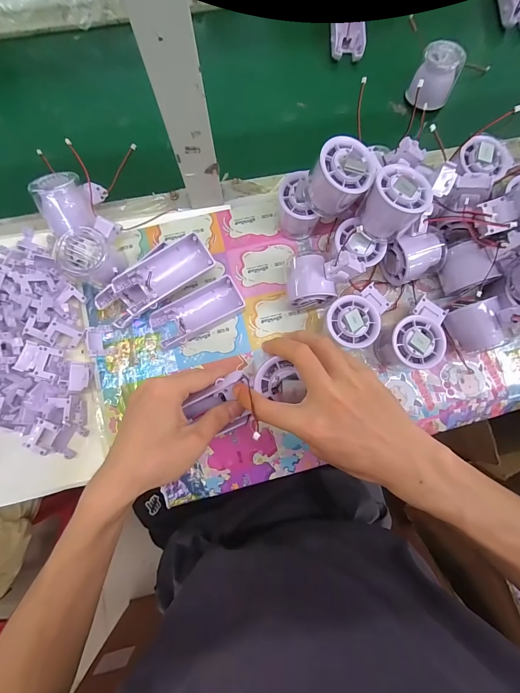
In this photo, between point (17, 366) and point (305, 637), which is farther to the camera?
point (17, 366)

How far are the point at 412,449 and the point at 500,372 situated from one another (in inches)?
9.58

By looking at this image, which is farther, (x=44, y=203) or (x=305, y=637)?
(x=44, y=203)

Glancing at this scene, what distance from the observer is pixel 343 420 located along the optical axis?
233mm

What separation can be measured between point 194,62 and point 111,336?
279 mm

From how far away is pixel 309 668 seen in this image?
229 mm

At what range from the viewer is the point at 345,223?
358 millimetres

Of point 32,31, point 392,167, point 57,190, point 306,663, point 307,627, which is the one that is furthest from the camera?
point 32,31

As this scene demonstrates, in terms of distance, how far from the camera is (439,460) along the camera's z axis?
23.8 centimetres

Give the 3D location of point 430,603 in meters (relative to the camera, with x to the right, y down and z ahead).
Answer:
(0.151, 0.228, 0.280)

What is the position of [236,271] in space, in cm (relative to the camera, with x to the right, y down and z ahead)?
(-3.0, -9.5, 39.7)

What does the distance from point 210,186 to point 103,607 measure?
1.250m

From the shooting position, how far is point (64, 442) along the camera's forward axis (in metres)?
0.357

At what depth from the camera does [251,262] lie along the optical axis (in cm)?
40.0

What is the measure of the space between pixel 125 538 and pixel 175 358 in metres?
0.984

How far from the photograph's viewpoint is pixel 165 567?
1.537 feet

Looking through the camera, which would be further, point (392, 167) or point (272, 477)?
point (272, 477)

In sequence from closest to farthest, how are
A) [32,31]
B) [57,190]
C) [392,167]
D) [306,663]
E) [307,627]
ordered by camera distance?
1. [306,663]
2. [307,627]
3. [392,167]
4. [57,190]
5. [32,31]

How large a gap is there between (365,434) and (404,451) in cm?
3.1

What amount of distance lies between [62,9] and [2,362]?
51.8 cm

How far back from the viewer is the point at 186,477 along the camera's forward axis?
1.203 feet

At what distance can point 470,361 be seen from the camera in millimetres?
393

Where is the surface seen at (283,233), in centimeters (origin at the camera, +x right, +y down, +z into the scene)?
(3.0, -14.5, 40.6)
